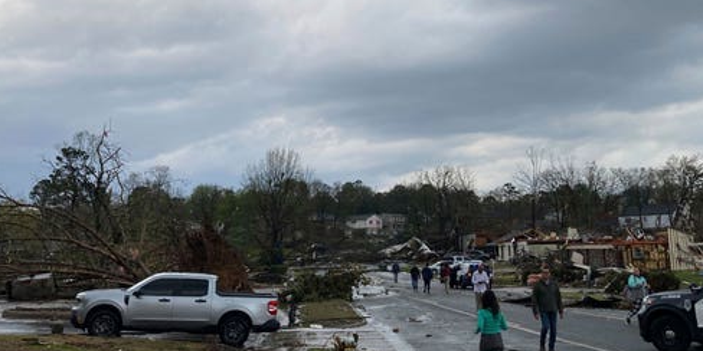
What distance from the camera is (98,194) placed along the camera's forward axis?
1264 inches

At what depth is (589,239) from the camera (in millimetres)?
56009

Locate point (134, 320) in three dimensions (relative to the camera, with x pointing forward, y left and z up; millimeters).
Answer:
(18665, 5292, -3543)

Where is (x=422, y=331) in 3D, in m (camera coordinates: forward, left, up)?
(21.05, -2.00, -4.39)

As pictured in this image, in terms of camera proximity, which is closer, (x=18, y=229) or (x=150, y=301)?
(x=150, y=301)

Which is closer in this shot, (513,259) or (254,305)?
(254,305)

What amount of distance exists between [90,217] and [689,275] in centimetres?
3235

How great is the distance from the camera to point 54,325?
19.7m

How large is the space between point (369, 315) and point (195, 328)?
9770 mm

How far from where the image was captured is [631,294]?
74.8ft

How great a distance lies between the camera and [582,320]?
74.1 ft

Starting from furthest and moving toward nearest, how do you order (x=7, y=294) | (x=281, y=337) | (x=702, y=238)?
(x=702, y=238), (x=7, y=294), (x=281, y=337)

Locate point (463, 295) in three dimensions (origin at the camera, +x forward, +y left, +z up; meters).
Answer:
(38.82, -5.78, -6.23)

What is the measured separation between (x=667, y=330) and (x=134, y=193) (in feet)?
87.7

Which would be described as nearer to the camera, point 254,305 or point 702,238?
point 254,305

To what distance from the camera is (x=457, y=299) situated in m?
35.1

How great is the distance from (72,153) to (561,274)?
33.3 meters

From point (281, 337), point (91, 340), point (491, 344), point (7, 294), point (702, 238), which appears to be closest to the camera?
point (491, 344)

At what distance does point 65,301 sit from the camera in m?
35.9

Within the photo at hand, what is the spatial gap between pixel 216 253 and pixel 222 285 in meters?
1.21

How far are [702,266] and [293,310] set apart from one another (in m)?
30.8

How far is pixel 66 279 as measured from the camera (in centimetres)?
3439

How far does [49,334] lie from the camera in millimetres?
18624
